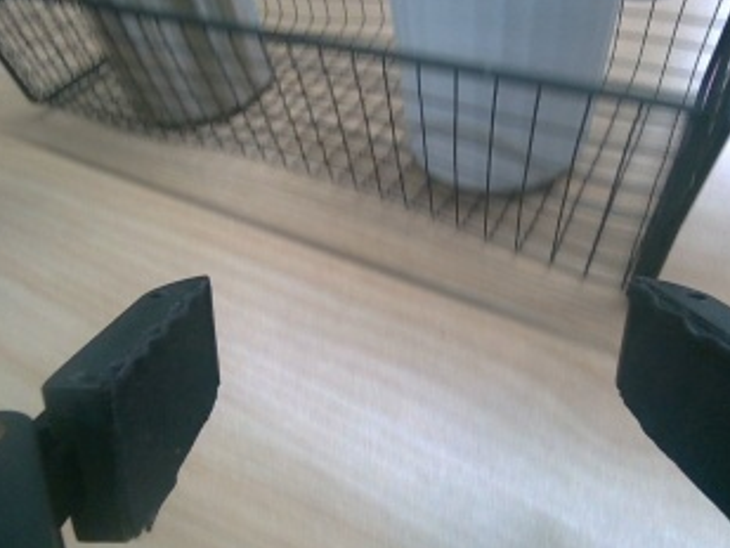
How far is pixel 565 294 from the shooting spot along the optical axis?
189 millimetres

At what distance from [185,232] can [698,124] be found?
20.4cm

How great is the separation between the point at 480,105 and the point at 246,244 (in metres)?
0.115

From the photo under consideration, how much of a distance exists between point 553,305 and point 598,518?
72 mm

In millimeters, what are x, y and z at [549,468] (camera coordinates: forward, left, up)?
(151, -55, -58)

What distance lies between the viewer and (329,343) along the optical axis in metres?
0.190

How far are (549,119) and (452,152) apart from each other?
4.0cm

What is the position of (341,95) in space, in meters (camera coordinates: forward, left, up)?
(0.296, 0.013, 0.103)

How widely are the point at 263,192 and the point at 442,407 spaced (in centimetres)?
14.0

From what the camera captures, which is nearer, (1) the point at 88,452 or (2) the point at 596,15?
(1) the point at 88,452

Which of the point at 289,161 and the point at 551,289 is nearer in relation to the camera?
the point at 551,289

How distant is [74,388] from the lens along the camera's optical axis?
2.41 inches

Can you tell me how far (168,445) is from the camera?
7.6 cm

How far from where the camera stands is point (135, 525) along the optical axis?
6.7cm

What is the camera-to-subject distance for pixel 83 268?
23.5cm

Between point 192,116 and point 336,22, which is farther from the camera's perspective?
point 336,22

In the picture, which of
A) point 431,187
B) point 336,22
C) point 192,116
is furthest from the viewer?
point 336,22

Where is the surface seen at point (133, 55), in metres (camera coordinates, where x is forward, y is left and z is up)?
(0.266, 0.120, 0.113)

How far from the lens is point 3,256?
250mm

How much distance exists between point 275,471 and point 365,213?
0.384ft

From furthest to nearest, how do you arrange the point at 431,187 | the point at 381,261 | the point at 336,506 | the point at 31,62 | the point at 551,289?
the point at 31,62, the point at 431,187, the point at 381,261, the point at 551,289, the point at 336,506

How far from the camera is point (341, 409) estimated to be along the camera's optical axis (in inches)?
6.80

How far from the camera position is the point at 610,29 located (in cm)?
18.3
